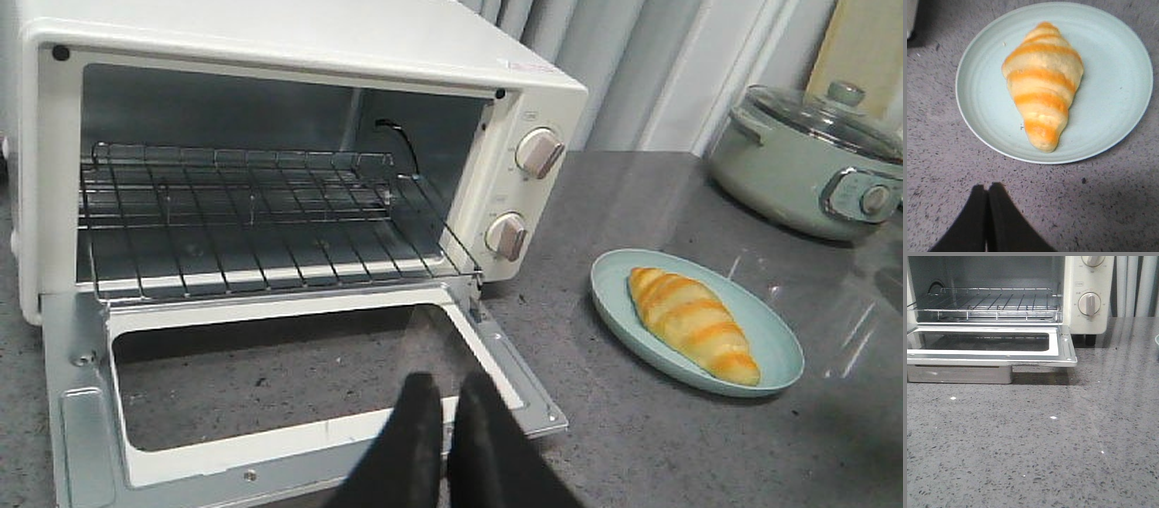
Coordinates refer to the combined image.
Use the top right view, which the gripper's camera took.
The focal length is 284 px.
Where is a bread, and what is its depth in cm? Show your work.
Position in the image: (1043, 82)
Endpoints: (1014, 100), (1083, 71)
Size in pixels = √((1083 − 1014)² + (100 − 71)²) = 75 px
True size ≈ 7.7 cm
Distance from the camera = focal length × true size / size in pixels = 284 × 7.7 / 75 = 29.2 cm
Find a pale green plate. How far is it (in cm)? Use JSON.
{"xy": [1111, 123], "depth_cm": 28.4}
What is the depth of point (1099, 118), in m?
0.29
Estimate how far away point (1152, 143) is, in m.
0.28
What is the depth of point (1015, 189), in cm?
28.1
